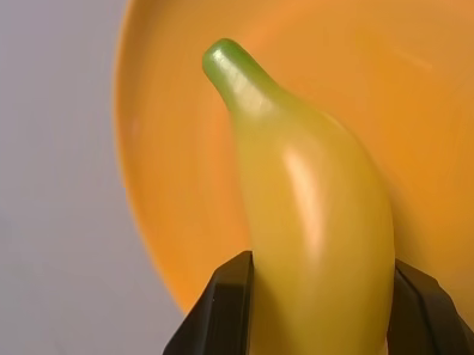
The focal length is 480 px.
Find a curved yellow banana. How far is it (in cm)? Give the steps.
Pixel: (317, 203)
Edge pixels: (254, 254), (393, 240)
Apparent span = sqrt((393 - 254)^2 + (254 - 240)^2) = 140 px
Real span ≈ 3.3 cm
Distance from the camera = focal length * real span / apparent span = 480 * 3.3 / 140 = 11.3 cm
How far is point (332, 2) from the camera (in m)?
0.14
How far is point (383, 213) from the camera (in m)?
0.11
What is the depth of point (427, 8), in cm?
12.8
